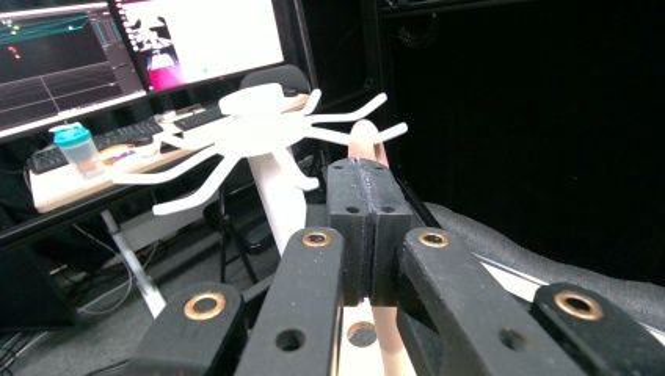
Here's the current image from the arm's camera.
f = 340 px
> Estimate the extra distance from the camera to the spot at (61, 93) compared with the hooks seen at (259, 118).
A) 215 centimetres B) 108 centimetres
B
> The spot at (63, 278) is it farther from camera than the spot at (524, 107)?
A) No B) Yes
B
> Quick one: the spot at (621, 246) or the spot at (485, 325), which is farther out from the camera?
A) the spot at (485, 325) B) the spot at (621, 246)
B
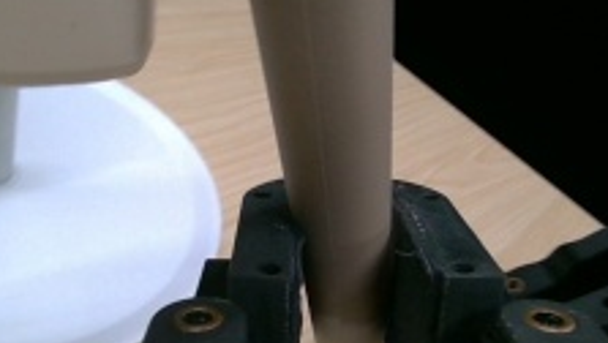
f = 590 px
> Estimate the extra distance from the camera to the spot at (162, 126) compared with the turner seen at (336, 178).
A) 17 centimetres B) 34 centimetres C) 12 centimetres D) 24 centimetres
D
> The spot at (143, 99) is it farther from camera than the spot at (148, 246)?
A) No B) Yes
B
> Quick one: the spot at (17, 205) or the spot at (413, 249), which is farther out from the camera?
A) the spot at (17, 205) B) the spot at (413, 249)
A
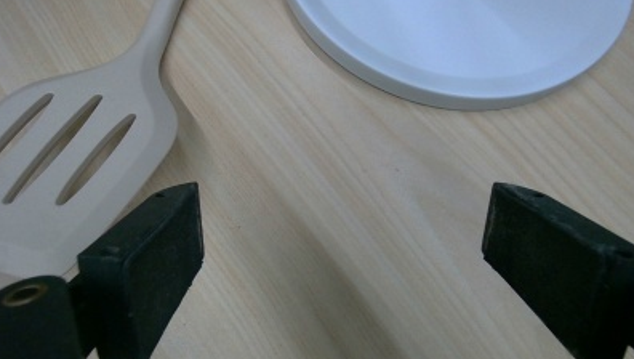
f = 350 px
> Estimate the extra distance from the camera to the spot at (428, 286) compared with the spot at (50, 205).
A) 4 centimetres B) 1 centimetre C) 2 centimetres
A
> The slotted blade seen at (63, 170) is it farther from camera than the spot at (521, 52)?
A) Yes B) No
B
> Quick one: the spot at (553, 13) or the spot at (385, 233), which is farther out from the camera?
A) the spot at (385, 233) B) the spot at (553, 13)
B
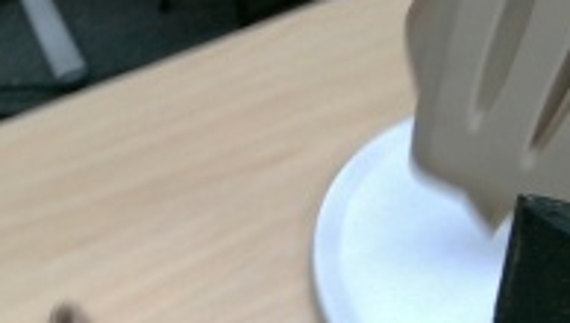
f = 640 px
> Estimate the extra distance from the camera to the spot at (312, 77) compared with the spot at (242, 262).
A) 10 centimetres B) 40 centimetres C) 20 centimetres
A
> Quick one: the spot at (86, 248) or the spot at (42, 115), which is farther out from the camera?
A) the spot at (42, 115) B) the spot at (86, 248)
A
